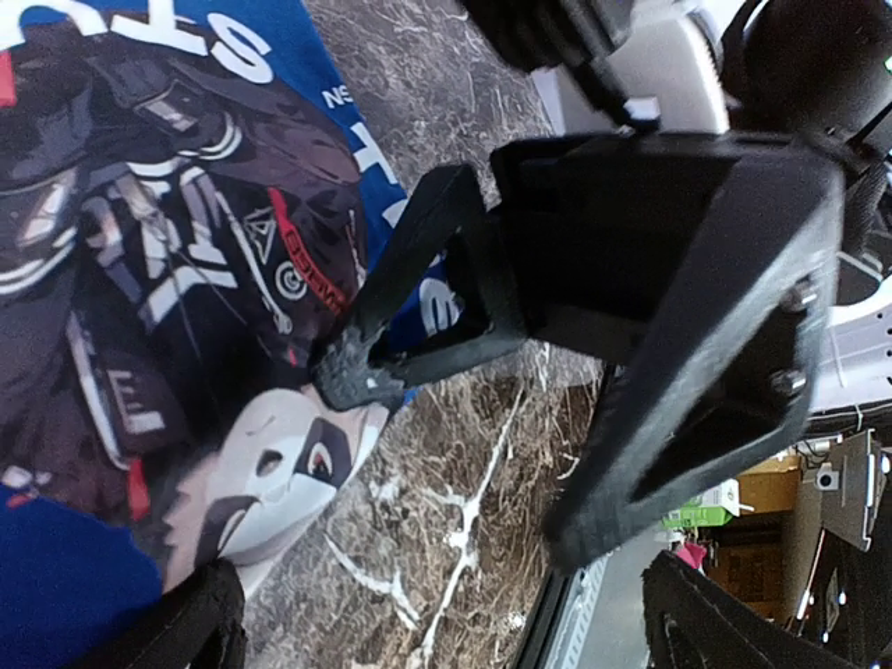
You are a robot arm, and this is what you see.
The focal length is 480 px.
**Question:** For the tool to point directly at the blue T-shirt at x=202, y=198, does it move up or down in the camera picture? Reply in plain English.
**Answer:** I'd say up.

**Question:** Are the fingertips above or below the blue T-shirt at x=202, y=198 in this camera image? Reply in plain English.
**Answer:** In the camera image, the fingertips are below the blue T-shirt at x=202, y=198.

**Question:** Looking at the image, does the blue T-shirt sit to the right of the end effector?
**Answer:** no

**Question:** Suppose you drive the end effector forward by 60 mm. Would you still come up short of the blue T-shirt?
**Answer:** no

